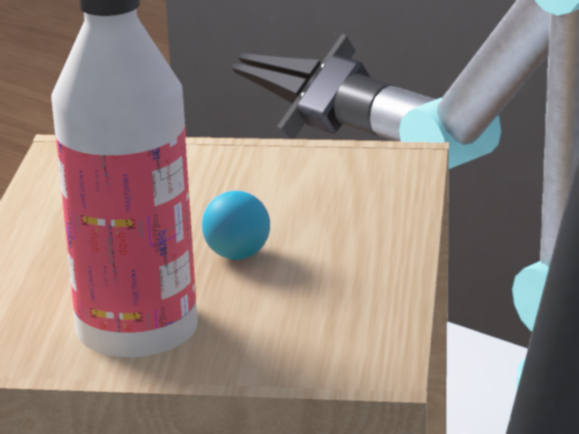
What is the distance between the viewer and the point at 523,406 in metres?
0.69

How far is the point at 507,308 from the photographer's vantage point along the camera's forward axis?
231.5 centimetres

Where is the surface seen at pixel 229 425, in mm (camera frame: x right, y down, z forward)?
(-31, 107, 929)

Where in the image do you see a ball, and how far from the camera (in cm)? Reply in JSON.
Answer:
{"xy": [235, 224], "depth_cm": 102.4}

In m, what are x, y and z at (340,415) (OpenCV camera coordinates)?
(0.026, 0.100, 0.919)

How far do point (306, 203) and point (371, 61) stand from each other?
120.2 centimetres

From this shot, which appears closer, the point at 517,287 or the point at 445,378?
the point at 445,378

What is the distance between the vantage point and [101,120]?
895mm

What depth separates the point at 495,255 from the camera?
2.29 m

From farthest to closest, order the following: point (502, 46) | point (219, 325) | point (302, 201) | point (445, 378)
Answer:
point (502, 46)
point (445, 378)
point (302, 201)
point (219, 325)

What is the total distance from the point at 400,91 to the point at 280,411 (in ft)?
2.30

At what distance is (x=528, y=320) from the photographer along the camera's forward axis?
1.43 meters

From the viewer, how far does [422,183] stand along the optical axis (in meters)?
1.13

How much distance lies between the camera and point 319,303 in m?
1.00

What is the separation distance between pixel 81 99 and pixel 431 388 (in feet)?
1.46

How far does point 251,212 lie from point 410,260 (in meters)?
0.10

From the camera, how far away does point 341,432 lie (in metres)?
0.92

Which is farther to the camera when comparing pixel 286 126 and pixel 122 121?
pixel 286 126
